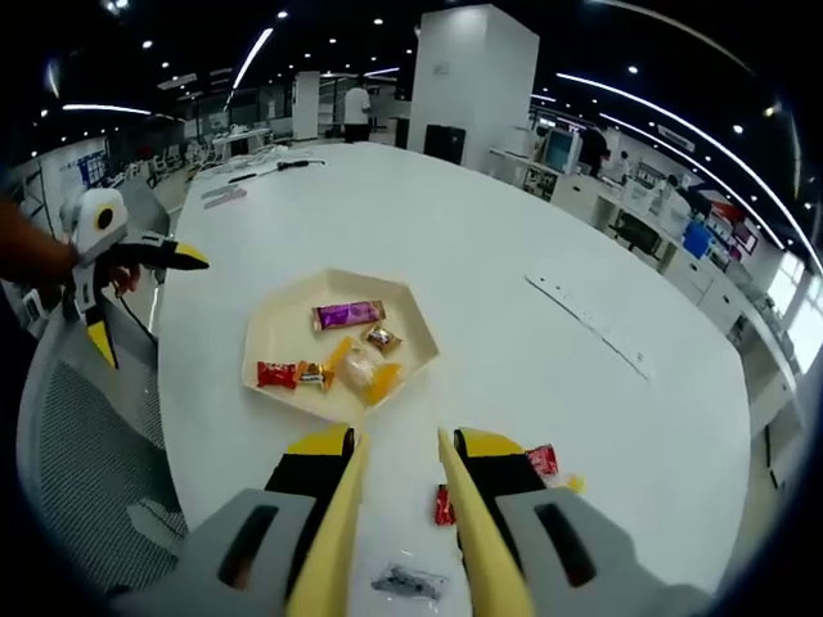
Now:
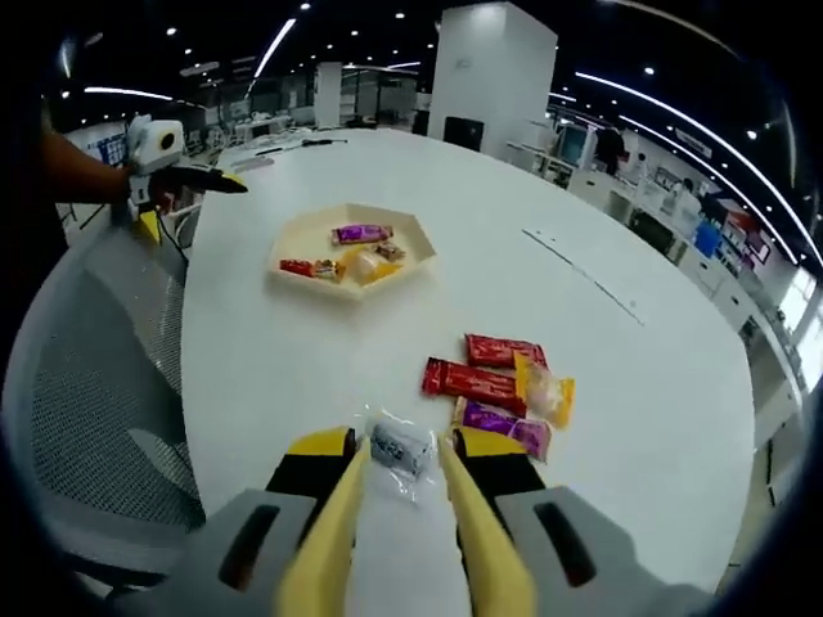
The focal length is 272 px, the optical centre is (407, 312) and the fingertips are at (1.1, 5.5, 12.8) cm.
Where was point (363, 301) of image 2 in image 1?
[359, 423]
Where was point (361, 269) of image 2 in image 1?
[353, 378]
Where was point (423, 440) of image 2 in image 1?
[440, 574]
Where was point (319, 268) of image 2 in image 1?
[304, 374]
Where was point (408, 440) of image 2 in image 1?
[425, 575]
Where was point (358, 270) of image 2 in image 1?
[349, 378]
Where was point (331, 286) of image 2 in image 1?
[319, 403]
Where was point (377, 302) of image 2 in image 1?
[376, 421]
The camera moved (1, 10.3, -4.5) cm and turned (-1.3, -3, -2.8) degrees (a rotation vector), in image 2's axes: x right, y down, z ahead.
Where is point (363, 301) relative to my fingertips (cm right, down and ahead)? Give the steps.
Match in image 1: (359, 423)
Lens distortion: small
Without the rotation = (359, 423) rotated by (1.3, 3, 2.8) degrees = (369, 413)
Shift in y = 413 - 301 = 112 px
Pixels from centre = 413 - 312 = 101 px
Depth = (focal length * move down - pixels from centre * move ahead) / shift = (272 * 10.3 - 101 * (-4.5)) / 112 = (2801.6 - (-454.5)) / 112 = 3256.1 / 112 = 29.1 cm
Right of the camera = (x - centre x) * depth / focal length = (363 - 407) * 29.1 / 272 = -4.7 cm
Down from the camera = (y - centre y) * depth / focal length = (301 - 312) * 29.1 / 272 = -1.2 cm
Offset = (right, down, depth) - fingertips = (-4.7, -1.2, 29.1) - (1.1, 5.5, 12.8) = (-5.8, -6.7, 16.3) cm
Between the fingers? no
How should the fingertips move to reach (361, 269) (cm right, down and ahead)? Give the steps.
Match in image 1: (353, 378)
Lens distortion: small
Without the rotation = (353, 378) rotated by (1.3, 3, 2.8) degrees = (365, 369)
Shift in y = 369 - 269 = 100 px
Pixels from centre = 369 - 312 = 57 px
Depth = (focal length * move down - pixels from centre * move ahead) / shift = (272 * 10.3 - 57 * (-4.5)) / 100 = (2801.6 - (-256.5)) / 100 = 3058.1 / 100 = 30.6 cm
Right of the camera ~ -5.2 cm
Down from the camera ~ -5.0 cm
Offset = (right, down, depth) - fingertips = (-5.2, -5.0, 30.6) - (1.1, 5.5, 12.8) = (-6.3, -10.5, 17.8) cm
Between the fingers? no
